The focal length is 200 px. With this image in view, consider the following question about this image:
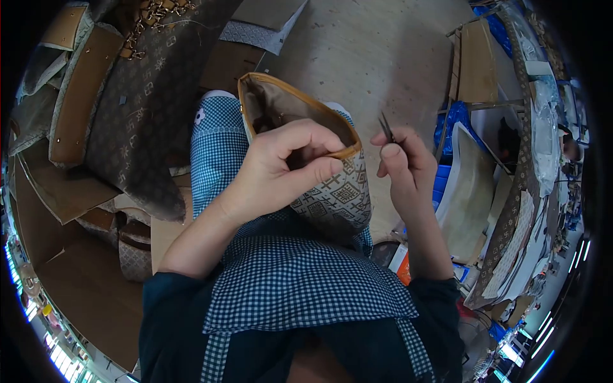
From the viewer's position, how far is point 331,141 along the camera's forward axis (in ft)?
0.574

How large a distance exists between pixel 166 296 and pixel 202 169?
0.923ft

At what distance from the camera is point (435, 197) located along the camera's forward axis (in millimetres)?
878

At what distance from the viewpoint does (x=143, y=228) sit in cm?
72.0

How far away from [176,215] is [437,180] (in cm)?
114.2

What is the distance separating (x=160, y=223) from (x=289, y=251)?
0.408 metres

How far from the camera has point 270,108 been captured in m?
0.359

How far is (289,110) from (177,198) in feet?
1.066

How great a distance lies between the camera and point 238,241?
31.7 centimetres

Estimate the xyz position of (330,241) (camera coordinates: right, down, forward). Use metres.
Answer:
(0.061, 0.097, 0.364)

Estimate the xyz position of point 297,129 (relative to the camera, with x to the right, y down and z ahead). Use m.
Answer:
(-0.001, -0.052, 0.160)

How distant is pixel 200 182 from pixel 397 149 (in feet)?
1.289

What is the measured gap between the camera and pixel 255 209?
19.0 cm

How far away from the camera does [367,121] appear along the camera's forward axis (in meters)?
1.036

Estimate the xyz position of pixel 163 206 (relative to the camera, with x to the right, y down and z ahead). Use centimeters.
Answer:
(-30.5, 3.3, 35.9)

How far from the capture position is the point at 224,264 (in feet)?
0.933

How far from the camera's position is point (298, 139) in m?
0.162
